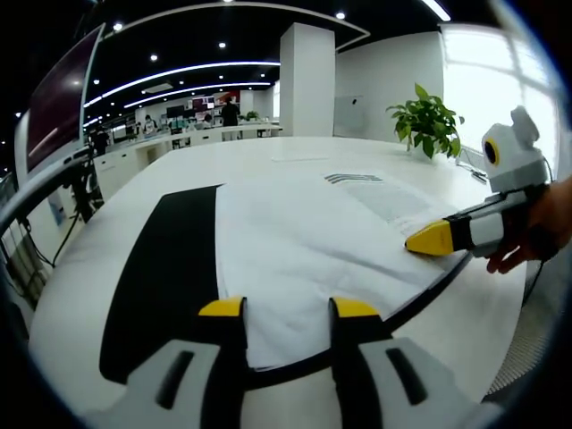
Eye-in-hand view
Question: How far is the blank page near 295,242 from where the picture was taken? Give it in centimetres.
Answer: 17.9 cm

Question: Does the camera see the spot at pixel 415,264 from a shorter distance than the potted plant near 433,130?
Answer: yep

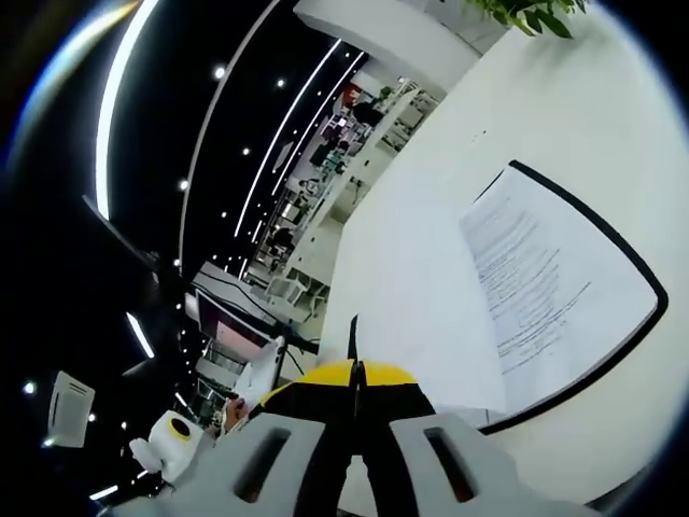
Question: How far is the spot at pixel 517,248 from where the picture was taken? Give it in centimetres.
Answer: 21.4 cm

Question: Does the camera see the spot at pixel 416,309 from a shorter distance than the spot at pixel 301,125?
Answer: yep

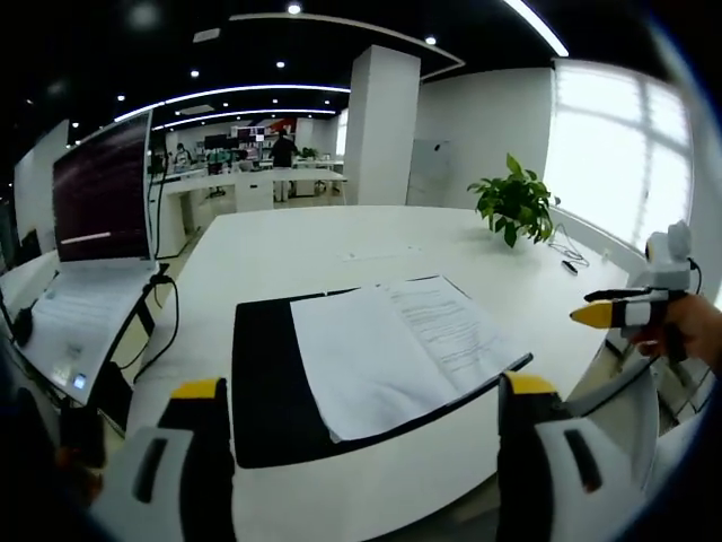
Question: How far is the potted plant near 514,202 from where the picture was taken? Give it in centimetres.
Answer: 78.0 cm

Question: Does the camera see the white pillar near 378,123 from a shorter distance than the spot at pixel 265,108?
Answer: yep

